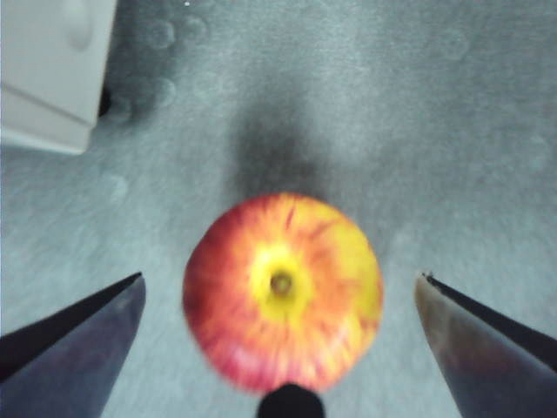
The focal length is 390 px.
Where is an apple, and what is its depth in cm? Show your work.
Location: (283, 283)
Edges: (182, 295), (382, 289)
Apparent size = √((382 - 182)² + (295 - 289)²) = 200 px
Physical size ≈ 6.9 cm
Depth = focal length × physical size / apparent size = 390 × 6.9 / 200 = 13.5 cm
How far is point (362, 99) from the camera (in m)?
0.20
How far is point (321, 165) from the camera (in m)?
0.20
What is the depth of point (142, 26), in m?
0.21
